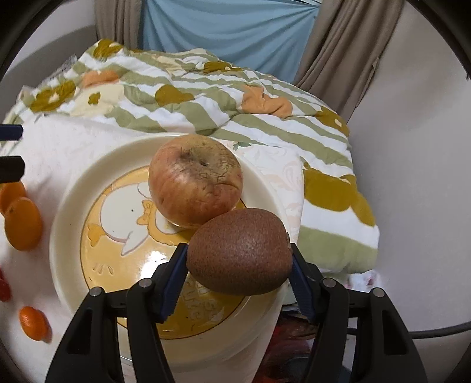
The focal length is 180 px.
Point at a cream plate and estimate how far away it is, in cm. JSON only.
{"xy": [110, 236], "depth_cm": 12.9}
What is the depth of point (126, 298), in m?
0.06
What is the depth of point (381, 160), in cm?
56.6
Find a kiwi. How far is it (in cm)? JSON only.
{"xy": [239, 253], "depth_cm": 8.9}
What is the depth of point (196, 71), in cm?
75.6
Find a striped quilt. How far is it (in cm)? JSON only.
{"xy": [149, 91], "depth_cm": 52.1}
